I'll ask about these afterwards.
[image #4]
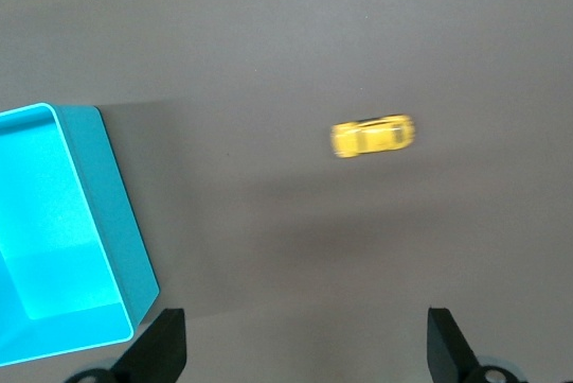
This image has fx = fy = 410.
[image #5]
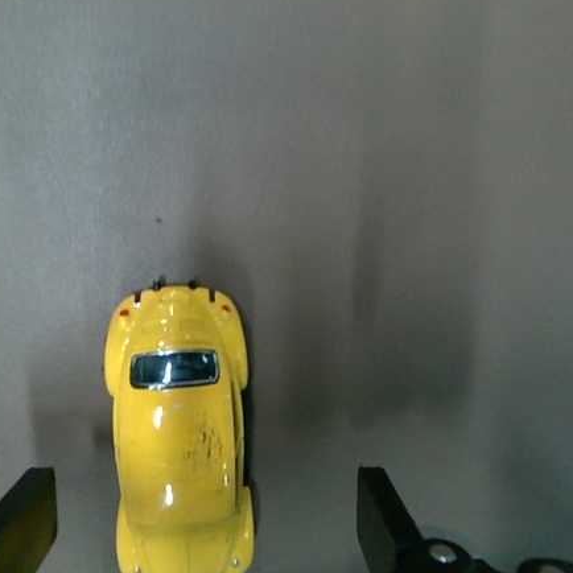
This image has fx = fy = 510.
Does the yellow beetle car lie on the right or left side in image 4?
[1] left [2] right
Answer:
2
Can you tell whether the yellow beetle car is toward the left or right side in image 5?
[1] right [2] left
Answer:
2
